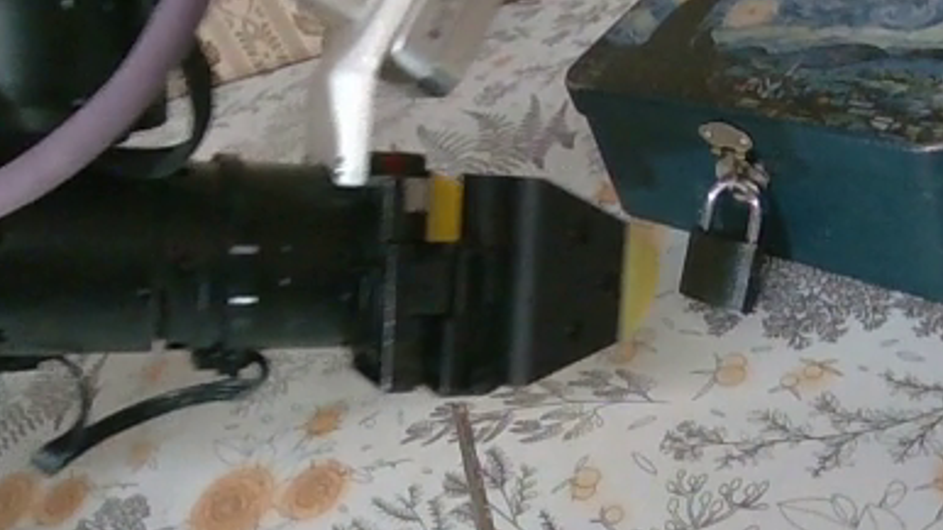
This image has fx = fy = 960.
Should a claim that the blue tin at [907, 72] takes up more space than the padlock be corrected? -> No.
If the robot grabbed at the view's centre and missed the padlock, on which side of the padlock did that attempt land, left or right? -> Left.
Which should you avoid if you want the larger object, the padlock or the blue tin at [907, 72]? -> The padlock.
Looking at this photo's reflection in a mirror, which side of the picture is the padlock on, left or right? -> Left.
Taking min over x of the image's centre point and the blue tin at [907, 72], which would be picked, the object or the centre? -> The centre.
